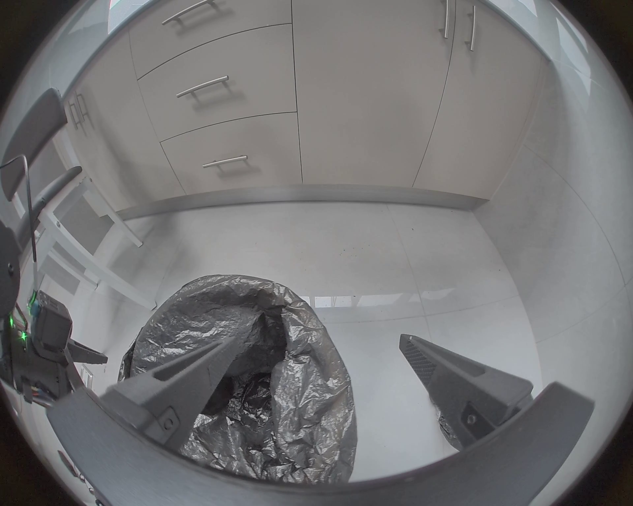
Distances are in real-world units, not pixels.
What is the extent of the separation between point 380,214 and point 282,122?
0.451 meters

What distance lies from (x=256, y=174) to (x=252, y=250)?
0.242m

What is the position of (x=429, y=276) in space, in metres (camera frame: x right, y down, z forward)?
(0.342, 0.070, 0.456)

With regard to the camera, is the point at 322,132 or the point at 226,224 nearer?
the point at 322,132

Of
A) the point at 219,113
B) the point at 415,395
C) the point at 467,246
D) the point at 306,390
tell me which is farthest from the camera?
the point at 467,246

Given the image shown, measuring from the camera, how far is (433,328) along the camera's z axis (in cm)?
36.5

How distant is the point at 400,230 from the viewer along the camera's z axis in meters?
0.565

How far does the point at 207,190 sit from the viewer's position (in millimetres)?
538

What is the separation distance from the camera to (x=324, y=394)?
0.110 m

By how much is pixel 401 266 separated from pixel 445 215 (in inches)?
15.40

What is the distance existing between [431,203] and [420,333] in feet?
1.824

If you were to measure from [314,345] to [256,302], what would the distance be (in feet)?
0.249

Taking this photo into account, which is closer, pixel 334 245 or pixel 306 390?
pixel 306 390

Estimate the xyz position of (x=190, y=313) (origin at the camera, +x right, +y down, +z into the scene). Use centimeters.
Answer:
(-13.9, 6.6, 15.7)

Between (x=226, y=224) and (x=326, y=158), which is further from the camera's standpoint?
(x=226, y=224)

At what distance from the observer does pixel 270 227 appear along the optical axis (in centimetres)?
57.6

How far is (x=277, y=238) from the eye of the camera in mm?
545

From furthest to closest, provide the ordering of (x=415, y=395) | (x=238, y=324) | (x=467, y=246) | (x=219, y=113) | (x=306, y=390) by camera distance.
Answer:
(x=467, y=246)
(x=219, y=113)
(x=415, y=395)
(x=238, y=324)
(x=306, y=390)

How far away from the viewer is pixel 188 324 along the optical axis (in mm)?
153

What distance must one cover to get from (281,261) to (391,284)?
318 mm

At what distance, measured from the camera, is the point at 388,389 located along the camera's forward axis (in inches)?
11.54

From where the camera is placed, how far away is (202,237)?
21.99 inches

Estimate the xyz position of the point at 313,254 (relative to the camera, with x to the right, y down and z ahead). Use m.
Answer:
(-0.010, 0.005, 0.506)
